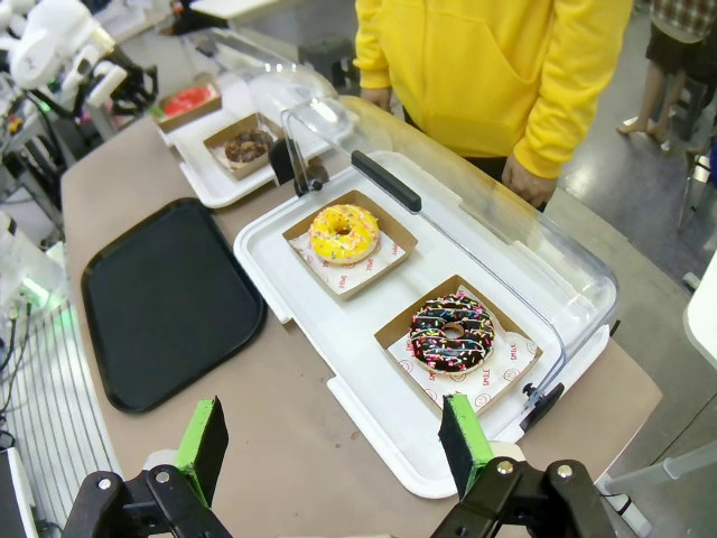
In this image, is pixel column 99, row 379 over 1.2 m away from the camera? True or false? False
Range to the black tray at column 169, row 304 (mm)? It's roughly 552 mm from the lens.
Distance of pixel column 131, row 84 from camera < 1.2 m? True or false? True
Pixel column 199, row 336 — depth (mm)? Around 513 mm.
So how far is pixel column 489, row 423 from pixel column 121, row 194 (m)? The distance is about 0.797 m.
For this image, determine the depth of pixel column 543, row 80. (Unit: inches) Roughly 18.2 in.
